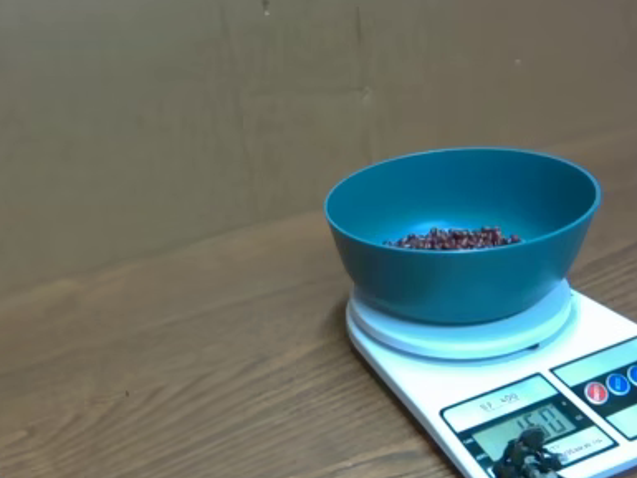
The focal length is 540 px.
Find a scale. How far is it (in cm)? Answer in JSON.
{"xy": [561, 368], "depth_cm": 30.7}
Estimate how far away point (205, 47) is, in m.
0.539
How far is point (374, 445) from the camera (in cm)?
31.2
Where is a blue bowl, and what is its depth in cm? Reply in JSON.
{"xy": [517, 191], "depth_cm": 39.0}
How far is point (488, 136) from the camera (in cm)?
65.5
